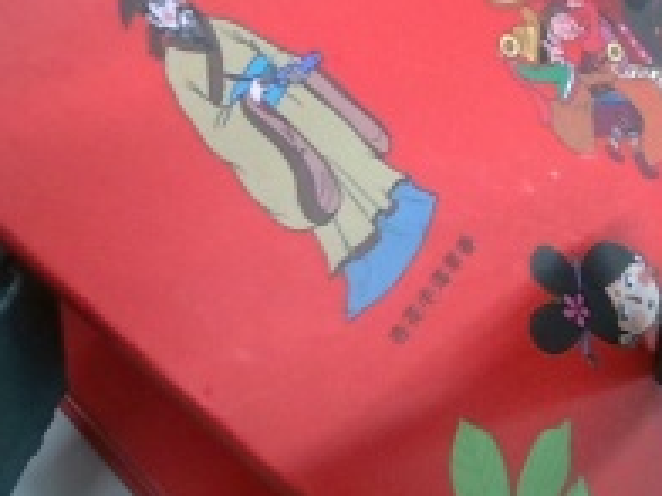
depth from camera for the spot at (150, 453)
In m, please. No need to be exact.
Approximately 0.11 metres.
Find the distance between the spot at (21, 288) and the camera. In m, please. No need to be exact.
That's 0.07 metres.
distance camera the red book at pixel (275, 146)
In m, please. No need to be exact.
It's roughly 0.08 metres from the lens.
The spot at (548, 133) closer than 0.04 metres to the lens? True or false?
False.
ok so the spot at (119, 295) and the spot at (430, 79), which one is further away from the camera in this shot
It's the spot at (430, 79).
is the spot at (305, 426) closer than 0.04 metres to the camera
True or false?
False.
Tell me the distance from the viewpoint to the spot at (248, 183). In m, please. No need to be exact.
Approximately 0.08 metres.
